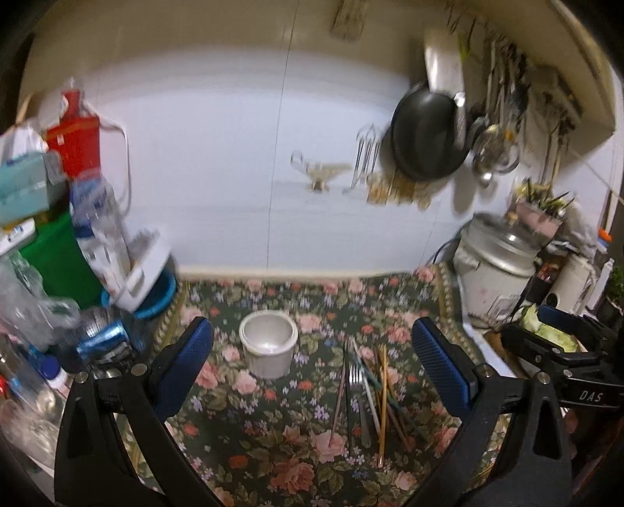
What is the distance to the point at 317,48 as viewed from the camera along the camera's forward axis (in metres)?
0.348

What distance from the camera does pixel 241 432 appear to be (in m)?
0.276

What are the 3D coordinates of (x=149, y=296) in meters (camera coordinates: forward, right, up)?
(0.469, -0.388, -0.109)

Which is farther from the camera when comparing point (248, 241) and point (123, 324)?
point (248, 241)

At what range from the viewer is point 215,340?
427mm

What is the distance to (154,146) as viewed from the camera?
386 millimetres

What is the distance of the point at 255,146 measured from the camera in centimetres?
43.8

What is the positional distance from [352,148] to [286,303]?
382 millimetres

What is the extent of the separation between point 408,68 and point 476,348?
0.689 m

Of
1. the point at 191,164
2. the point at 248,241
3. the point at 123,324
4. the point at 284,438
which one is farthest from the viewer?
the point at 248,241

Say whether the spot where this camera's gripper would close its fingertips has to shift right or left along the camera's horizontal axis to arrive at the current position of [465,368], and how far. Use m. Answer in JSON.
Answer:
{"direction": "right", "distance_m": 0.058}

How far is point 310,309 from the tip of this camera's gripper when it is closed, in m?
0.434

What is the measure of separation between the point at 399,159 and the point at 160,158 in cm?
51.0

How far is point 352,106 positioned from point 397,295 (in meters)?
0.478

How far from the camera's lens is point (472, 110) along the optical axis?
0.405m

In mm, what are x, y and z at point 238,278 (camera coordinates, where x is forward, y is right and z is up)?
(574, -183, -67)

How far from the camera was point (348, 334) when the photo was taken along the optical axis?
49.7cm

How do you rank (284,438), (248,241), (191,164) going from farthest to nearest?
(248,241), (191,164), (284,438)

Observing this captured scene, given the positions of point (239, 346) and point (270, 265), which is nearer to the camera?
point (239, 346)

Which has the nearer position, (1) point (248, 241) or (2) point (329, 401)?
(2) point (329, 401)

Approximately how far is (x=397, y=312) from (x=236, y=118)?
582mm

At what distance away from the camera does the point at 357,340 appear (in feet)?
1.588

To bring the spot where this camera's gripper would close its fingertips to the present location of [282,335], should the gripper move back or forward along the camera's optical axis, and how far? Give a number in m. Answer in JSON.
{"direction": "forward", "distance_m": 0.266}

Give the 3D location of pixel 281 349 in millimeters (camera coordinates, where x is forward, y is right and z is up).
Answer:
(338, -47, -148)

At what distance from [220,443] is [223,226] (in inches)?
17.12

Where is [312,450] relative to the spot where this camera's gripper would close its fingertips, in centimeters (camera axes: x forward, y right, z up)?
(13.6, 0.0, -26.3)

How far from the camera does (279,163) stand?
465 mm
